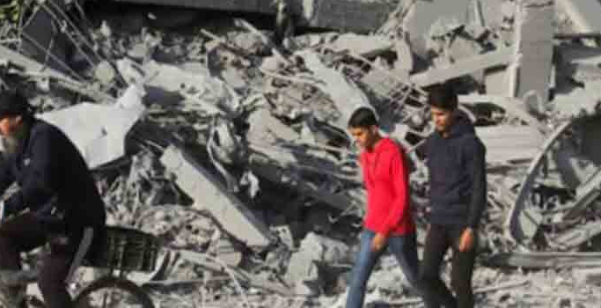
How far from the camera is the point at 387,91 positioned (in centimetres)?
1777

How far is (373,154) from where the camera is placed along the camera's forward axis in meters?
11.2

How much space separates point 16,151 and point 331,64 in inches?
357

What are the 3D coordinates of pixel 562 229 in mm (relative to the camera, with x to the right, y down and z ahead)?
(2293, 658, 16542)

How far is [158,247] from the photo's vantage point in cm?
1002

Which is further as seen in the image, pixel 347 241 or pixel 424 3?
pixel 424 3

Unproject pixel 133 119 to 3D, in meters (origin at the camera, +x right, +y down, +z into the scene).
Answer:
(-1.31, -0.27, 14.91)

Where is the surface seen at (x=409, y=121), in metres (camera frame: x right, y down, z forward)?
(1.00, -0.30, 17.43)

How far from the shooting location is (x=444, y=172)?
1128cm

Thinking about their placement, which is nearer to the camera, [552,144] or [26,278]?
[26,278]

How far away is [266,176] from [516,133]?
8.83 ft

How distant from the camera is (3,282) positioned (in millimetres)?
9499

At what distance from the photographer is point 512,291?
1513 centimetres

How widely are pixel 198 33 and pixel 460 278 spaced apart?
8.13 metres

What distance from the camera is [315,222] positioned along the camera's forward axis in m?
15.8

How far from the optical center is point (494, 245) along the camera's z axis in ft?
51.6

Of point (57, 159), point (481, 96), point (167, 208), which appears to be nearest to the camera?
point (57, 159)

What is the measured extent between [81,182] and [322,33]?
10039 mm

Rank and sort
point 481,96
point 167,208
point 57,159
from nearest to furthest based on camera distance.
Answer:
point 57,159
point 167,208
point 481,96

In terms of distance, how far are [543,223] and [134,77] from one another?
12.4 feet

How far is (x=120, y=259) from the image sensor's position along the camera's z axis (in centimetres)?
984

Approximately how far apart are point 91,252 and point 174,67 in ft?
25.9
